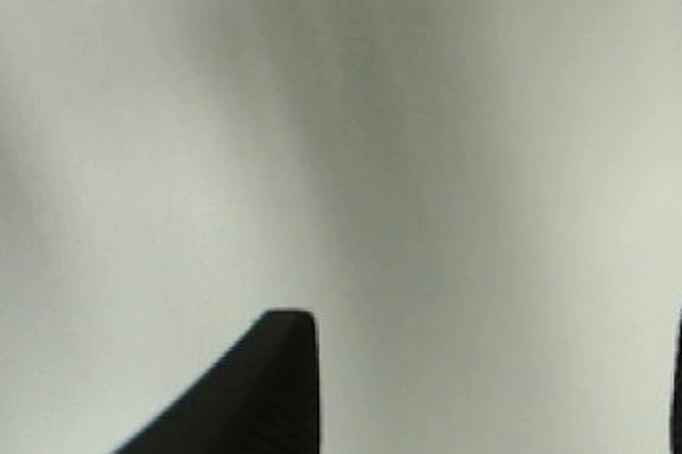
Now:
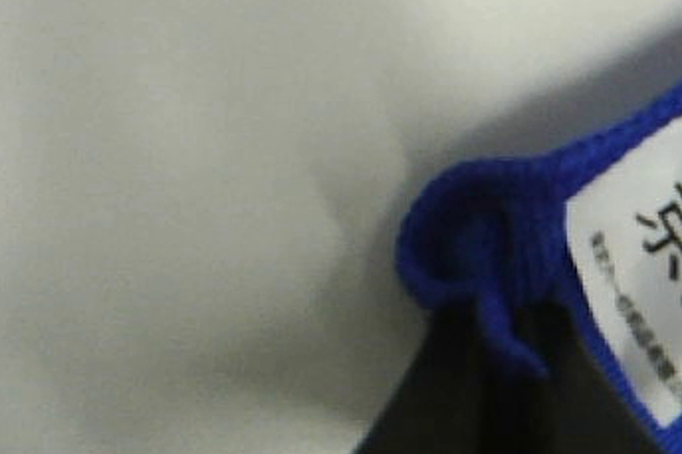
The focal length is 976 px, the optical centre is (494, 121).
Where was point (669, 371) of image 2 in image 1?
out of view
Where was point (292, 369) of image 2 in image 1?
out of view
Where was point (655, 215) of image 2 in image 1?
out of view
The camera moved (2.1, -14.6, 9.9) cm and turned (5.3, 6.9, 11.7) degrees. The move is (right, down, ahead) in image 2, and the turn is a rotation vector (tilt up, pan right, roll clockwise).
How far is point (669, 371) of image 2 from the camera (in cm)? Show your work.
Match in image 1: out of view, so can't triangulate
Depth ≈ 12.9 cm
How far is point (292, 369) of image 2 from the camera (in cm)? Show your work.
Match in image 1: out of view, so can't triangulate
Depth ≈ 11.6 cm
